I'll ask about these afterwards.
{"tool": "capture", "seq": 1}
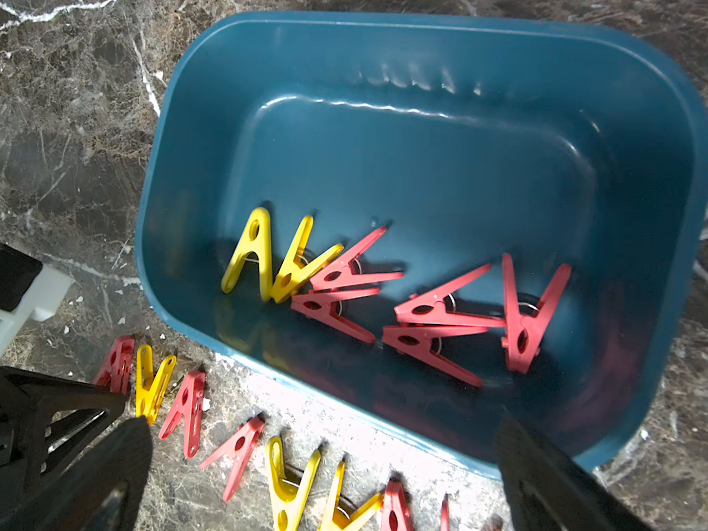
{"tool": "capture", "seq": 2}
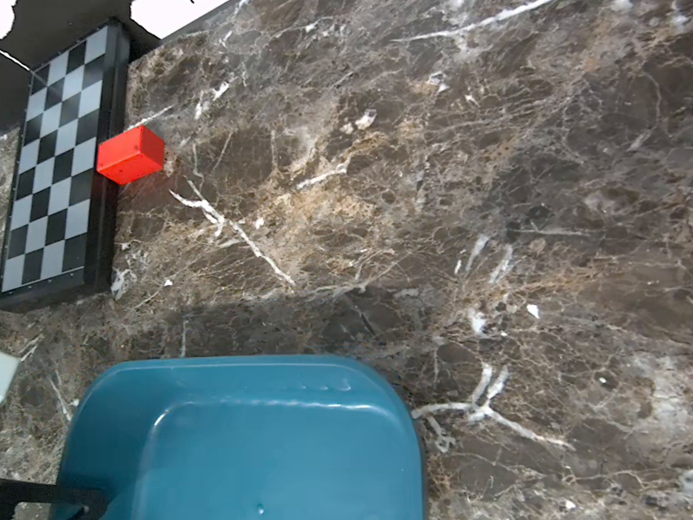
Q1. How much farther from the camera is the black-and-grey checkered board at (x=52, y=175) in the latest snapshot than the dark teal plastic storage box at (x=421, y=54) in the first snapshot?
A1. 269 mm

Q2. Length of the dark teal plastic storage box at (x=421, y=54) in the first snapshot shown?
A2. 244 mm

